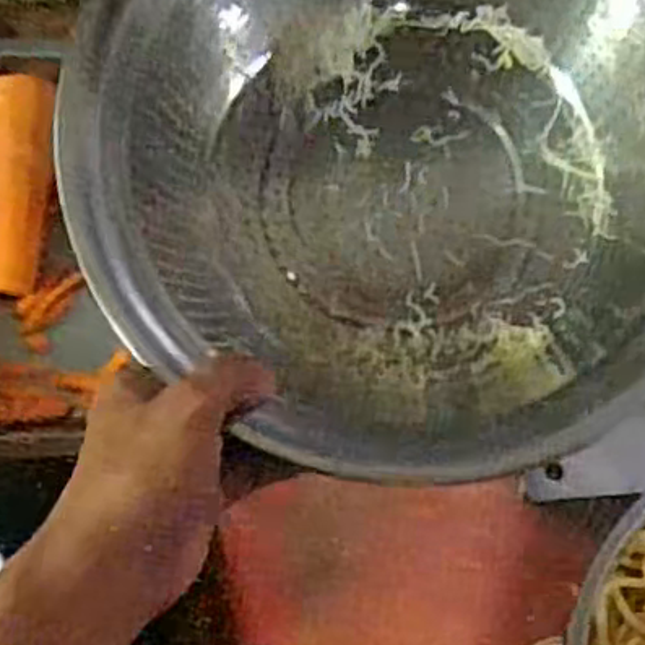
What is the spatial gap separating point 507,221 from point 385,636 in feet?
0.826

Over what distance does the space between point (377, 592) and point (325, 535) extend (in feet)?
0.153

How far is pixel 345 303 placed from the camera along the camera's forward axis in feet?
1.866

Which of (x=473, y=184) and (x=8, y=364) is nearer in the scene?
(x=473, y=184)

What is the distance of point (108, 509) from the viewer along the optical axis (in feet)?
1.244

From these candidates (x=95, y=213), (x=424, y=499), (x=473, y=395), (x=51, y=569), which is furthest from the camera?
(x=424, y=499)

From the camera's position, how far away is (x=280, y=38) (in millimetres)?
588

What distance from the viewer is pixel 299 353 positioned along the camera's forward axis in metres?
0.557

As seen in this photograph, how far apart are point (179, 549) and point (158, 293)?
12.9cm

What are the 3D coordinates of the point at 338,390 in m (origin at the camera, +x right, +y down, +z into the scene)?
(0.009, 0.037, 0.553)

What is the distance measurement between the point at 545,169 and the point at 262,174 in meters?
0.158

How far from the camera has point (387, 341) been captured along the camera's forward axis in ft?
1.851

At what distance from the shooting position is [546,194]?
57.3 cm

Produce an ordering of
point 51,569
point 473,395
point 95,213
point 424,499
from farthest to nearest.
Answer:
point 424,499 > point 473,395 > point 95,213 > point 51,569

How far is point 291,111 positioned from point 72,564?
0.309 meters

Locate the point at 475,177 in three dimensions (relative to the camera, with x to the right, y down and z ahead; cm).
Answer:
(8.6, -8.1, 58.0)

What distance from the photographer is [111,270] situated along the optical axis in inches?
18.68

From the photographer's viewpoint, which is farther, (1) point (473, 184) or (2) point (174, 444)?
(1) point (473, 184)

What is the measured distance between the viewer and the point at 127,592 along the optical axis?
389 mm

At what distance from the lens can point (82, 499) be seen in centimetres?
37.8

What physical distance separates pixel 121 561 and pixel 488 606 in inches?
11.66

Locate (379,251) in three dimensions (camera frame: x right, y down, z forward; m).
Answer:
(0.032, -0.040, 0.576)
